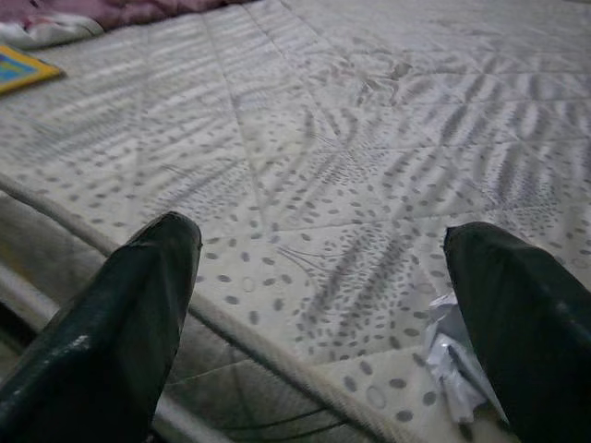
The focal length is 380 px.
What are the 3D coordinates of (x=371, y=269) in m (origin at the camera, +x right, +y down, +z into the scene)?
(0.052, 0.033, 0.255)

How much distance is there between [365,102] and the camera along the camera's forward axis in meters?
0.461

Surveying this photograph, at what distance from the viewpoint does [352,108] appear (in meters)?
0.448

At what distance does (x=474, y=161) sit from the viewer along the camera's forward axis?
1.215ft

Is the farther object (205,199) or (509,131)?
(509,131)

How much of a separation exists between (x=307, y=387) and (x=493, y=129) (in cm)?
36.9

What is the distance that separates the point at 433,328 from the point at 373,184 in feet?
0.485

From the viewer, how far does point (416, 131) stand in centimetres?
41.1

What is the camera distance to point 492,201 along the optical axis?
1.056 ft

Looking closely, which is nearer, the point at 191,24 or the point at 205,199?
the point at 205,199

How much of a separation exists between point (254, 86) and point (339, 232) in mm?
285

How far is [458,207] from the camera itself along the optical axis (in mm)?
313

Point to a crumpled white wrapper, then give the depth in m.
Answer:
(452, 365), 0.194 m

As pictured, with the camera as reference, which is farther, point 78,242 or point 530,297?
point 78,242

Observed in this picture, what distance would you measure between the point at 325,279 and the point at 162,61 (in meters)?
0.449

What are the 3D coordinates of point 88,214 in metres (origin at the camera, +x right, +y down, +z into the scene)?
(-0.158, -0.004, 0.286)

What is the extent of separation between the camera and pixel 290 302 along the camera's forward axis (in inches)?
9.18

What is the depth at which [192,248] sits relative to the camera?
96 mm
